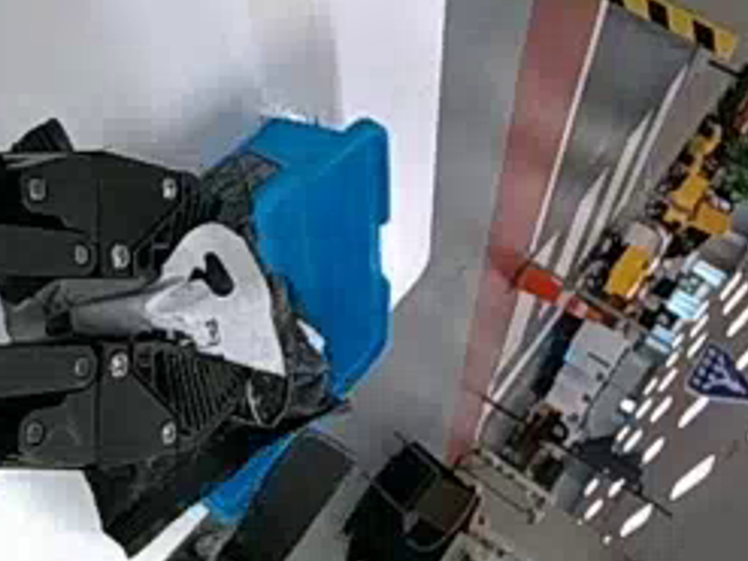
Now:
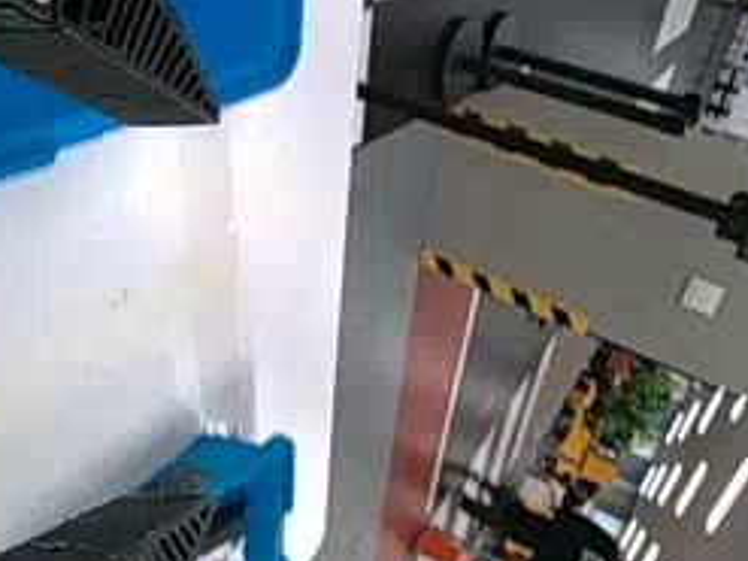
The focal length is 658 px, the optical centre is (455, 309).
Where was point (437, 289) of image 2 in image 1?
[556, 9]
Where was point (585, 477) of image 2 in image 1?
[696, 226]
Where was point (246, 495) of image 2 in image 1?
[330, 192]
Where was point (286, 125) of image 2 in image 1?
out of view
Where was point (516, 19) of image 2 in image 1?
out of view
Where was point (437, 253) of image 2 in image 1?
out of view
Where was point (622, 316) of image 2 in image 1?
out of view
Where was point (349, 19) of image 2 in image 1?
out of view
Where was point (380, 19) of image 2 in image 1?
out of view
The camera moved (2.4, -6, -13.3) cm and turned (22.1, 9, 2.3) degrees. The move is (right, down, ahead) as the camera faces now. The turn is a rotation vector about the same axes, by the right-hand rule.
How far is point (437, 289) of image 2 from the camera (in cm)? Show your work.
Match in image 1: (556, 9)
Lens distortion: small
Without the rotation = (556, 9) rotated by (-22.1, -9, -2.3) degrees = (440, 282)
Parallax in y = 282 − 289 = -7 px, too small to triangulate
Depth by eye ≈ 331.9 cm
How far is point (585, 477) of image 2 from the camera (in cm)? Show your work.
Match in image 1: (696, 226)
Lens distortion: small
Without the rotation = (696, 226) rotated by (-22.1, -9, -2.3) degrees = (589, 475)
Parallax in x = 589 − 585 = 4 px, too small to triangulate
Depth by eye ≈ 1026.1 cm
